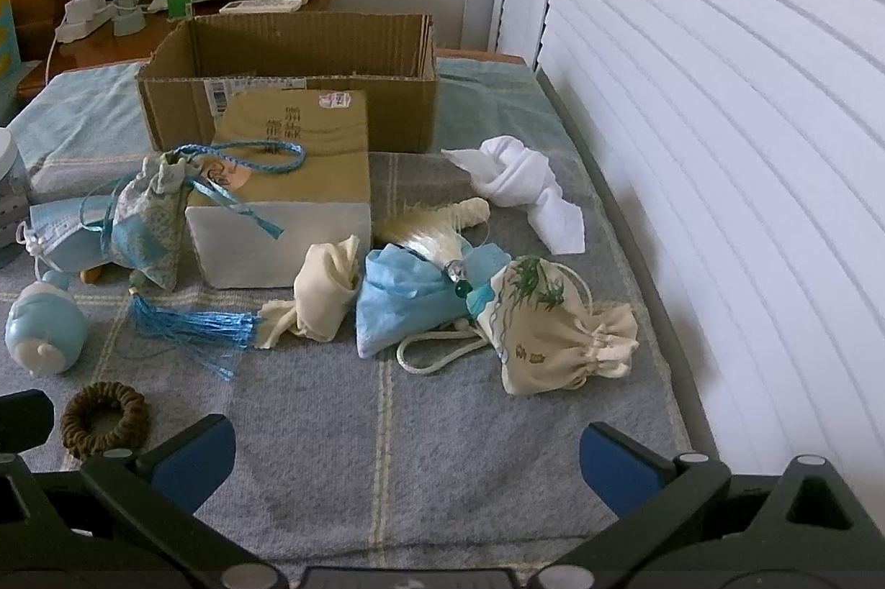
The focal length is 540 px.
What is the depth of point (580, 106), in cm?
45.9
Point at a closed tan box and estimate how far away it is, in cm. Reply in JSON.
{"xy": [291, 187], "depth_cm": 26.3}
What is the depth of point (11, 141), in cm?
28.3
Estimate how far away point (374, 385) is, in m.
0.258
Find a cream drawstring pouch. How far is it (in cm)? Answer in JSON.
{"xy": [554, 334], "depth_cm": 24.8}
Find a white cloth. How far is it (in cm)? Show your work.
Location: (521, 183)
Endpoints: (507, 208), (548, 157)
Size in the image = √((548 − 507)² + (208 − 157)²) = 65 px
Real size ≈ 4.1 cm
Distance from the camera = focal length × real size ÷ size in the image = 540 × 4.1 ÷ 65 = 34.1 cm
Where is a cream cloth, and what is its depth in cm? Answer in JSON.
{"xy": [322, 291], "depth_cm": 25.0}
